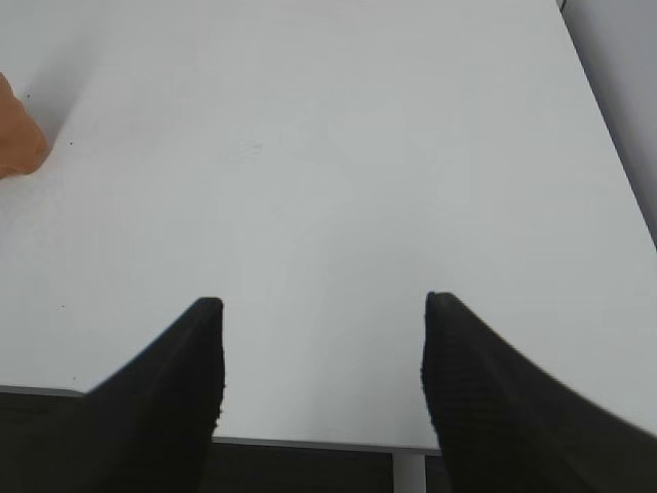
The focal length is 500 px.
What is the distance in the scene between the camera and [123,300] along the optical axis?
1.250 feet

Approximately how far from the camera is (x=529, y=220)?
0.431 m

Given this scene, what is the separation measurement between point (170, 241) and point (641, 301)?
1.218 feet

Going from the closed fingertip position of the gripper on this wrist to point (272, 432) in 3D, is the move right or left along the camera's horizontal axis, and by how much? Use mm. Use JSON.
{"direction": "left", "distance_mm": 37}

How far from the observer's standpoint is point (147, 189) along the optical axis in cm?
44.4

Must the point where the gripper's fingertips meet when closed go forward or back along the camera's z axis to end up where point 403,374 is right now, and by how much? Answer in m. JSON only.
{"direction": "forward", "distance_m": 0.231}

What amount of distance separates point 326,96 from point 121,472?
19.24 inches

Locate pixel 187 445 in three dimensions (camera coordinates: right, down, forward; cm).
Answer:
(-2.6, 3.9, 9.2)

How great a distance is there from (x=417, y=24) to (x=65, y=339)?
492 millimetres

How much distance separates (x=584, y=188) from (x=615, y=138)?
4.51 inches

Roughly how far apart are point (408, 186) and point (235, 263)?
167mm

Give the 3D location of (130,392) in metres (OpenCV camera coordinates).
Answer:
(-0.031, 0.025, 0.079)

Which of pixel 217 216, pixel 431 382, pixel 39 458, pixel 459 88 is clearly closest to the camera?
pixel 39 458

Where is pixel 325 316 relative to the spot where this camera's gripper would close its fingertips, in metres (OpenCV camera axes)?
(-0.003, 0.039, 0.255)

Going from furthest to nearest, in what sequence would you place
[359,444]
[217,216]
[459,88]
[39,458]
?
[459,88]
[217,216]
[359,444]
[39,458]

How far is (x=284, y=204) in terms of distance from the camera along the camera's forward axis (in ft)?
1.432

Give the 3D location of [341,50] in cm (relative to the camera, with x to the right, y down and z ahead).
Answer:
(1.1, -20.1, 56.5)

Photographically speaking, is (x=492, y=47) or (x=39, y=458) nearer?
(x=39, y=458)

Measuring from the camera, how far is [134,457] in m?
0.067

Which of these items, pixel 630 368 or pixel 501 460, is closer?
pixel 501 460

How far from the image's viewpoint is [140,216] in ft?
1.402

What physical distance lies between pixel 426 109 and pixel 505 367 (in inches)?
17.89

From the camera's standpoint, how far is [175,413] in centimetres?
8.4

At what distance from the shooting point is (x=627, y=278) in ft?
1.313

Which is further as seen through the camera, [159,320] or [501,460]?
[159,320]

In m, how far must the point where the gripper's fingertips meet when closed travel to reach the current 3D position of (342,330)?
0.254

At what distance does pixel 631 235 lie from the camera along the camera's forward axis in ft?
1.392
